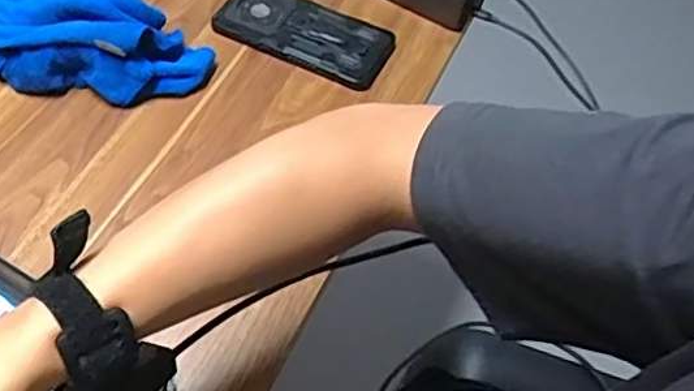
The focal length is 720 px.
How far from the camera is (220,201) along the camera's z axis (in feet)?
1.142

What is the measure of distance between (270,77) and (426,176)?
0.355m

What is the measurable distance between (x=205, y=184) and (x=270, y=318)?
0.206 m

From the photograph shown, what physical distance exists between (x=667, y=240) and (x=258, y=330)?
0.302 metres

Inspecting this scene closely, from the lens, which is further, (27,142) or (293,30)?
(293,30)

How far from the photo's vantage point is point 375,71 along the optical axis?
0.714 meters

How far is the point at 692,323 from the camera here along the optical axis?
0.323 metres

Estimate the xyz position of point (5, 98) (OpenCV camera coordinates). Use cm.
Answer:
(-31.2, -9.0, 62.0)

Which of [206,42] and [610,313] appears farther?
[206,42]

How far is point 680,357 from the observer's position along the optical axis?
1.076 feet

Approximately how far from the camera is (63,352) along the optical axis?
0.307 m

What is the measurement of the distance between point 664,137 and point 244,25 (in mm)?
470

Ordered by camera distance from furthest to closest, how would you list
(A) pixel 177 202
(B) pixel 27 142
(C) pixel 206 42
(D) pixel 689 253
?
(C) pixel 206 42, (B) pixel 27 142, (A) pixel 177 202, (D) pixel 689 253

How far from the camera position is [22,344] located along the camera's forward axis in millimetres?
299

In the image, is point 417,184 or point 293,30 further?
point 293,30

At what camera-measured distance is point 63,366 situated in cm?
30.9

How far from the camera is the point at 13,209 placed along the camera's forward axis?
55.2cm

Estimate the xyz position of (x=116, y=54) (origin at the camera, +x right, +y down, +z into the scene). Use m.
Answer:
(-0.202, -0.125, 0.609)

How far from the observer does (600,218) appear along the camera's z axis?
1.036 ft

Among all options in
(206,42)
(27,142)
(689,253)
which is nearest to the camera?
(689,253)

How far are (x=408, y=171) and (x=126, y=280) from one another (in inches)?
5.80

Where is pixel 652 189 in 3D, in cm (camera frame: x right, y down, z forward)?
(11.7, -0.2, 31.4)

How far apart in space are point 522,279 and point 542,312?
2.8cm
